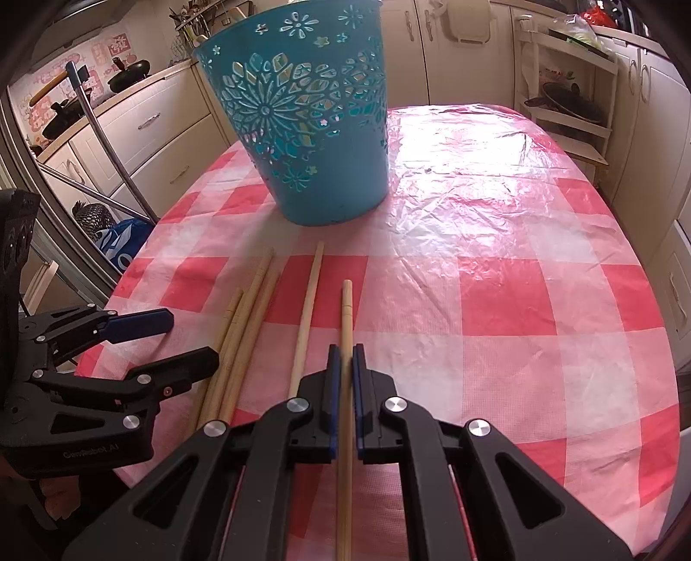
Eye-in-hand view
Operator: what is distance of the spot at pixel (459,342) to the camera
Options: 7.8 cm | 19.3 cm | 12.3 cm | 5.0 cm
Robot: 12.3 cm
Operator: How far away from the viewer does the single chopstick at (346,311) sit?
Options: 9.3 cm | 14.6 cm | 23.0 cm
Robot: 14.6 cm
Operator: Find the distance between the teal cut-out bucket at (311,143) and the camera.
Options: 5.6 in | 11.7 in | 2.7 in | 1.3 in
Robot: 5.6 in
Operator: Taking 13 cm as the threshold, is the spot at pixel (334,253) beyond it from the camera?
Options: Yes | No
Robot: Yes
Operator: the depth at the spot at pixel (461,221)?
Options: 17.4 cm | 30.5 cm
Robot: 17.4 cm
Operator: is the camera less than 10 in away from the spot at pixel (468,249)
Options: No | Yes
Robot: Yes
